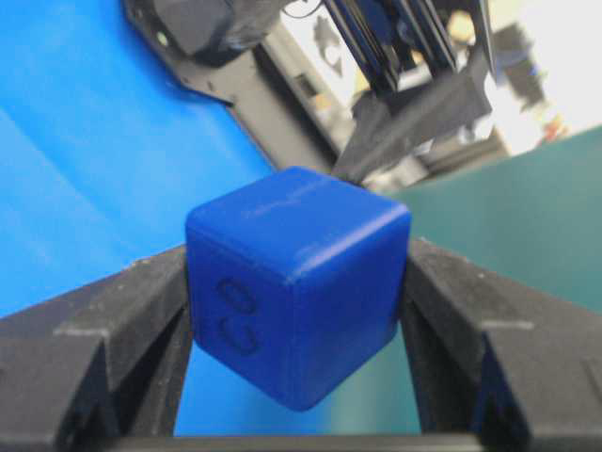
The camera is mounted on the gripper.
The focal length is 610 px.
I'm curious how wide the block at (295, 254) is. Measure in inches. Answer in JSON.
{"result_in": 2.0}
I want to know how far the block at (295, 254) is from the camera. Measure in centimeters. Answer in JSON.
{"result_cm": 12.0}
